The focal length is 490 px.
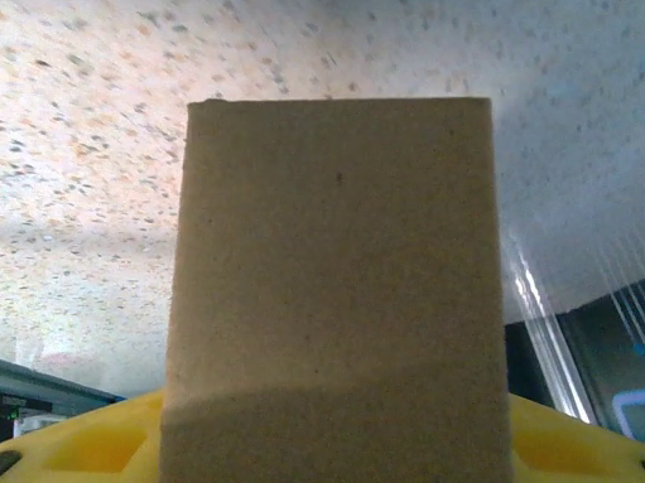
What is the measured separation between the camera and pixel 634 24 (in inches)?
5.55

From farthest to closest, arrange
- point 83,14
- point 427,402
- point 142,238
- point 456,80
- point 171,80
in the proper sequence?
1. point 142,238
2. point 456,80
3. point 171,80
4. point 83,14
5. point 427,402

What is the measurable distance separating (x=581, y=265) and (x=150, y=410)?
485 millimetres

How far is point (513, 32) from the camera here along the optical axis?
0.436ft

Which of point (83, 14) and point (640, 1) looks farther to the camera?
point (640, 1)

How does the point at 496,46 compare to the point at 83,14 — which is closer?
the point at 83,14

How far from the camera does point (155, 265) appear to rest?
0.236 m

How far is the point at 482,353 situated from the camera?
5.7cm

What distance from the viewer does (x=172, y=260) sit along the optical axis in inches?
9.28

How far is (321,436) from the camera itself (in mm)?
56

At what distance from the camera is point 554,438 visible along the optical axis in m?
0.067

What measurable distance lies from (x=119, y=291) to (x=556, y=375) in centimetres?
80.2

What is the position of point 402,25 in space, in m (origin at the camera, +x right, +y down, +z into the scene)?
(0.020, -0.054, 0.121)

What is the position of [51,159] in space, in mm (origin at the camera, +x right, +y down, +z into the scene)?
(-79, -24, 141)

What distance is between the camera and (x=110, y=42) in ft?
0.349

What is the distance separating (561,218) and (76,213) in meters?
0.277

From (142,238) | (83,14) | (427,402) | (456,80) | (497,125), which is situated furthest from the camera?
(142,238)

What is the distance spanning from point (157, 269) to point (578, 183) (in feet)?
0.730

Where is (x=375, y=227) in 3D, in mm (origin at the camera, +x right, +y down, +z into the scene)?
(6, -2, 58)

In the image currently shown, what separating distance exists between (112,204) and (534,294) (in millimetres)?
527

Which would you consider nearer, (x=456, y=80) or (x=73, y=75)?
(x=73, y=75)

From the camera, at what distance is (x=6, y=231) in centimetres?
17.4

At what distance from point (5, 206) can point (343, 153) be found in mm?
145
